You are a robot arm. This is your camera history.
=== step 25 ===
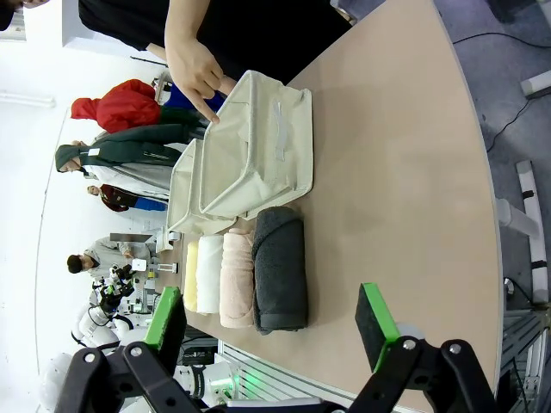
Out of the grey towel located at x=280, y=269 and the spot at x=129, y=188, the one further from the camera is the spot at x=129, y=188.
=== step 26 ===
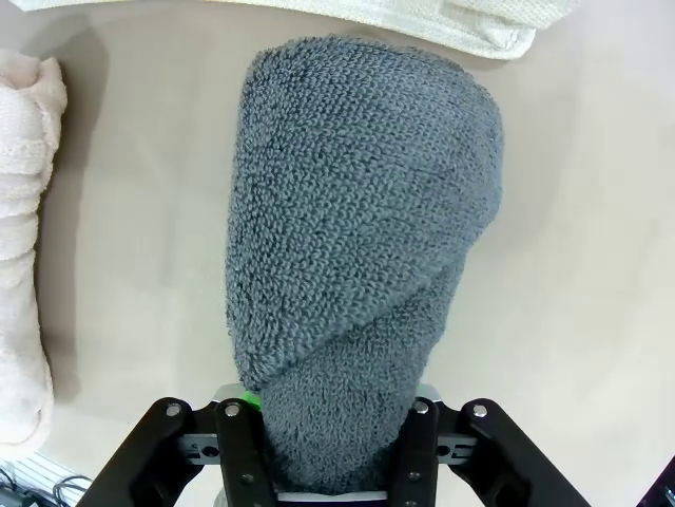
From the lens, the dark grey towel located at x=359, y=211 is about 8 centimetres away.
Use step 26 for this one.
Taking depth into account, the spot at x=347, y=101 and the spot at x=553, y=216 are 12 centimetres apart.
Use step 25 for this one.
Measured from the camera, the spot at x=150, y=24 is 67 centimetres away.
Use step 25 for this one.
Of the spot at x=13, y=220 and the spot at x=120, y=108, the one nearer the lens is the spot at x=120, y=108.
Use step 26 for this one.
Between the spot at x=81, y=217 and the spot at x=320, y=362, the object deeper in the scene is the spot at x=81, y=217.
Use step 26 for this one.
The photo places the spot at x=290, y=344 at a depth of 9 centimetres.
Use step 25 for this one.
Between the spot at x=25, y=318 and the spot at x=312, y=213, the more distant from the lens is the spot at x=25, y=318.
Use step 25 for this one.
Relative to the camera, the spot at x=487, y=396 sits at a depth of 6 centimetres.
